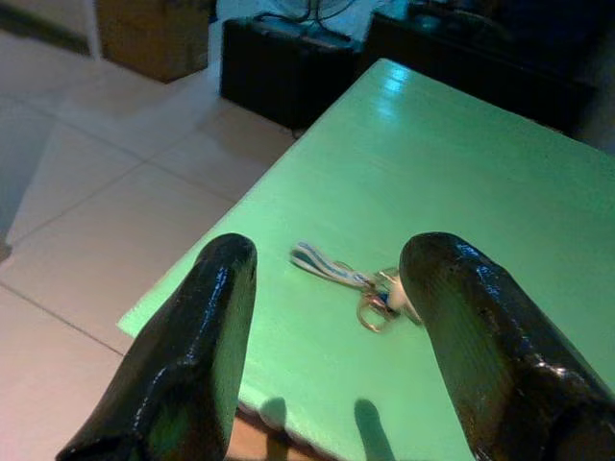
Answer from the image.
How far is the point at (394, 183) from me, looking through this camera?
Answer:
0.374 meters.
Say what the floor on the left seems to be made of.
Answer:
The floor seems to be made of pale, smooth tiles.
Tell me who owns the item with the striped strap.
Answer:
Can't tell from the photo.
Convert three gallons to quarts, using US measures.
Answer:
Three US gallons is 12 quarts.
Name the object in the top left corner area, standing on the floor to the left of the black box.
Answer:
It looks like a brown cardboard box.
